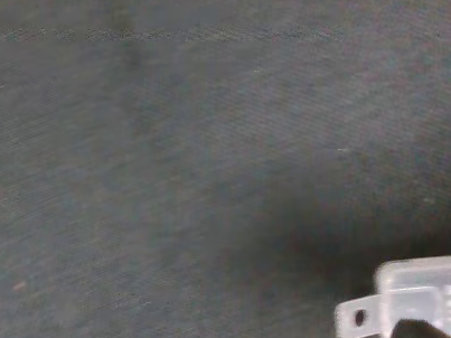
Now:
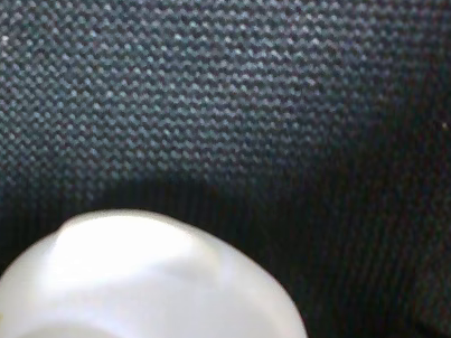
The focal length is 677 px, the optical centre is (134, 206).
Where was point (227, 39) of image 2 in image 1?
out of view
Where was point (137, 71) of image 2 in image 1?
out of view
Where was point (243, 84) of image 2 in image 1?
out of view
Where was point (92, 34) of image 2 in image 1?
out of view
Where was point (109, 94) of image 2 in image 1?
out of view
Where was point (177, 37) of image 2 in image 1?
out of view
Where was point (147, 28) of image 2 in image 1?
out of view
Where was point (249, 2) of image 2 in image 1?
out of view
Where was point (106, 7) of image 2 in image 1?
out of view
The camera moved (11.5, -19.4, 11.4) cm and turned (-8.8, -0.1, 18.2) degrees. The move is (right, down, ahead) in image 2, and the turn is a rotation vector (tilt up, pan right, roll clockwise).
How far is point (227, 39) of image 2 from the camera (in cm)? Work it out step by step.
In image 1: out of view, so can't triangulate
Depth by eye ~ 10.6 cm
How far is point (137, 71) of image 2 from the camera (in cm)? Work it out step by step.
In image 1: out of view, so can't triangulate
Depth by eye ~ 10.8 cm
